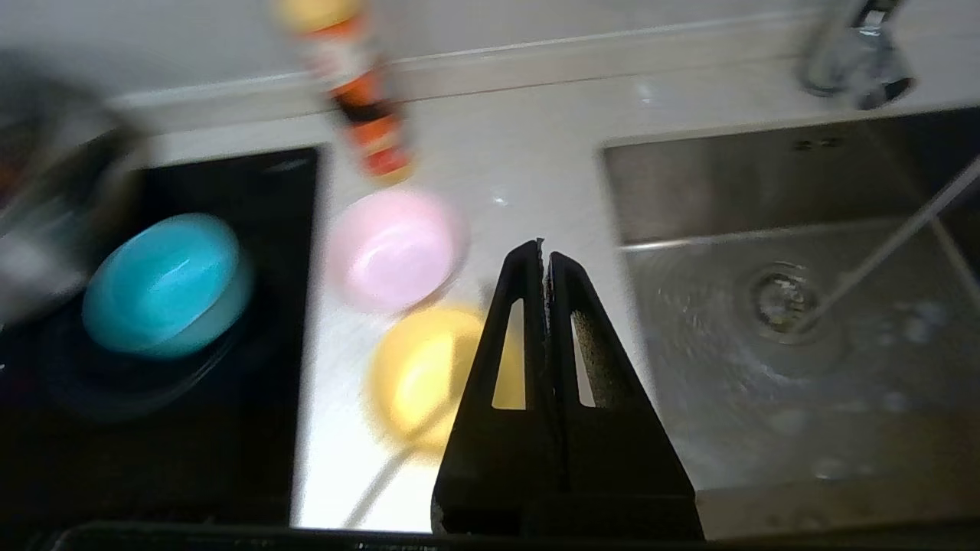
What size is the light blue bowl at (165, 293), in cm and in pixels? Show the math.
Physical size ≈ 16.8 cm
Edges: (92, 337), (239, 250)
Apparent size = √((239 − 92)² + (337 − 250)²) = 171 px
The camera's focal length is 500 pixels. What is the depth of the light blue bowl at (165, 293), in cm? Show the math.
Distance from the camera = focal length × physical size / apparent size = 500 × 16.8 / 171 = 49.1 cm
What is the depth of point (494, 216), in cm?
51.7
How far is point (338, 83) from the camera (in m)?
0.450
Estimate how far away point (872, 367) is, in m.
0.598
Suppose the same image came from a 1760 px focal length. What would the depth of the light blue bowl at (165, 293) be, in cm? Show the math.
Distance from the camera = focal length × physical size / apparent size = 1760 × 16.8 / 171 = 172.9 cm
